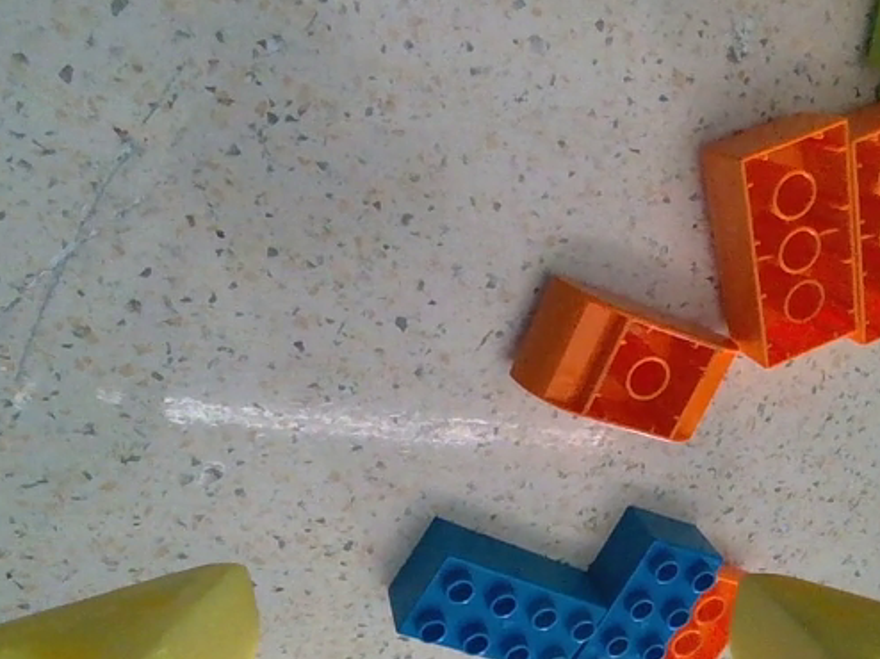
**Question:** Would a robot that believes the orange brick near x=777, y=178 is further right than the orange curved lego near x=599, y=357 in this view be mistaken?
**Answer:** No.

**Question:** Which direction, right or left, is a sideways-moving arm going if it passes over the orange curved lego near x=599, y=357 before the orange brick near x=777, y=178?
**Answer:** Right.

